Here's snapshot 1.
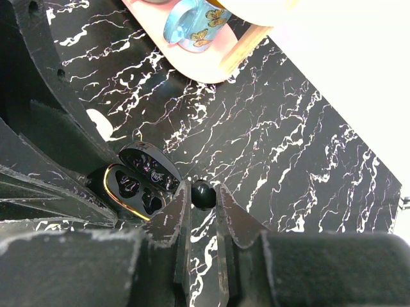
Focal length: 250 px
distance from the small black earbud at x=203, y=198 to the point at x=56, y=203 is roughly 3.2 inches
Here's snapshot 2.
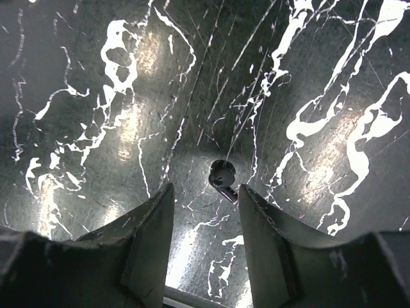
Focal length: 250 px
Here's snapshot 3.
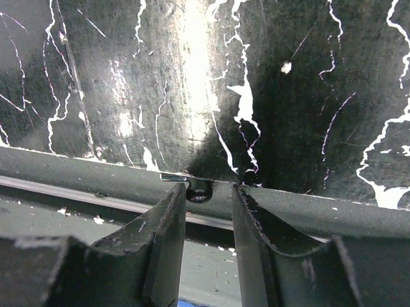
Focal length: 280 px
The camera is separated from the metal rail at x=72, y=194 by 7.5 inches.
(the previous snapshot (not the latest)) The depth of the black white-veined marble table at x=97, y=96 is 6.8 inches.
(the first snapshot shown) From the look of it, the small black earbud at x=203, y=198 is 5.5 inches from the camera.
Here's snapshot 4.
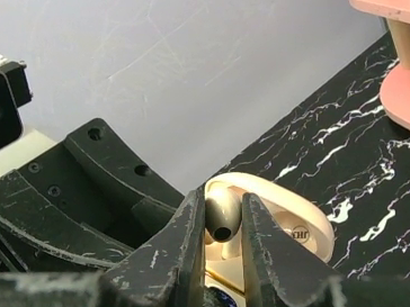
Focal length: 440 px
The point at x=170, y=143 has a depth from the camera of 28.2 inches.
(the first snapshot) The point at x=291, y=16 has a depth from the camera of 23.2 inches.
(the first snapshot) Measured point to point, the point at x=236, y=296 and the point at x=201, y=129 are 17.0 inches apart.
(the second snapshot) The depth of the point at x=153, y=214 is 3.8 inches.
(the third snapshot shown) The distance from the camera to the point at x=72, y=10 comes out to 4.5 inches.
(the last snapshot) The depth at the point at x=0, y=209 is 7.5 inches.
